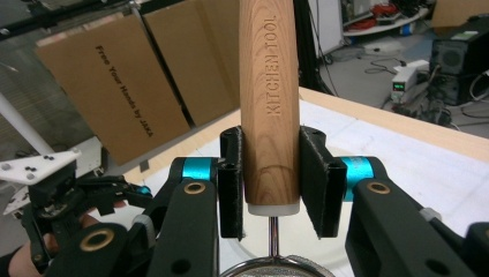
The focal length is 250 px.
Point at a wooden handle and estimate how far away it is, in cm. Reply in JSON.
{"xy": [269, 81], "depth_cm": 10.6}
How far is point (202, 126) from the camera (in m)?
2.143
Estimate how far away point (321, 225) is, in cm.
8.0
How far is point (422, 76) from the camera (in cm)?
158.2
